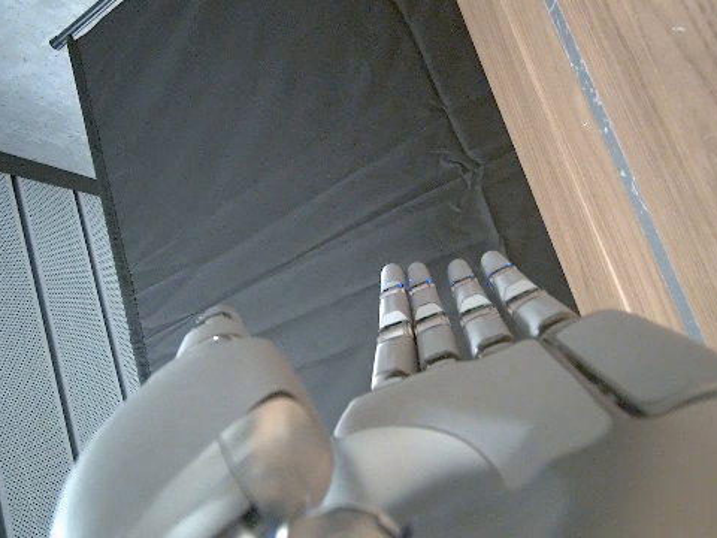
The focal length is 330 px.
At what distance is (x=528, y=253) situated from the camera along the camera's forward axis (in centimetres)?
50.6

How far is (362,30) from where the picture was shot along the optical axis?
0.644 meters

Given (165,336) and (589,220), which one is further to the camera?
(165,336)

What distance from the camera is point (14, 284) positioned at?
1221mm

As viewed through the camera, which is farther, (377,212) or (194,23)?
(194,23)

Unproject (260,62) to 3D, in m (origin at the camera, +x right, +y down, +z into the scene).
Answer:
(-0.195, -0.391, 0.723)

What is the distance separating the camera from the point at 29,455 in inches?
42.68

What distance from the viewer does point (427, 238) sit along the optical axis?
567mm

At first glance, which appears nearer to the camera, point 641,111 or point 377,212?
point 641,111

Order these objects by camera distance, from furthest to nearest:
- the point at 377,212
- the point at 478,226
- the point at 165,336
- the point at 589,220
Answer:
the point at 165,336
the point at 377,212
the point at 478,226
the point at 589,220

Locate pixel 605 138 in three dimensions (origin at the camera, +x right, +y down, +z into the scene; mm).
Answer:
(215, -104, 267)

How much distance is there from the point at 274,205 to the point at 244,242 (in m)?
0.094

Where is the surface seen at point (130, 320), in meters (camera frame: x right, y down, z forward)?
(-0.494, 0.106, 0.793)

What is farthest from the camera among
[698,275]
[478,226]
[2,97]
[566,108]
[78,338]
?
[78,338]

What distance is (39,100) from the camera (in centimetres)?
118.5

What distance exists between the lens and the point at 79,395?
4.092 feet

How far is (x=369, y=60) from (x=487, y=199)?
332mm

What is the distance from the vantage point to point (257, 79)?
0.722 metres

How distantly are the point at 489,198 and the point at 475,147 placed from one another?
0.084m

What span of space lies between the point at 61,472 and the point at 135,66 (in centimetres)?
112.0

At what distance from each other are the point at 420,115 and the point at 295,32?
0.320 metres

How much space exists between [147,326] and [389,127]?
0.642 m

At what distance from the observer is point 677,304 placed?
0.243 metres
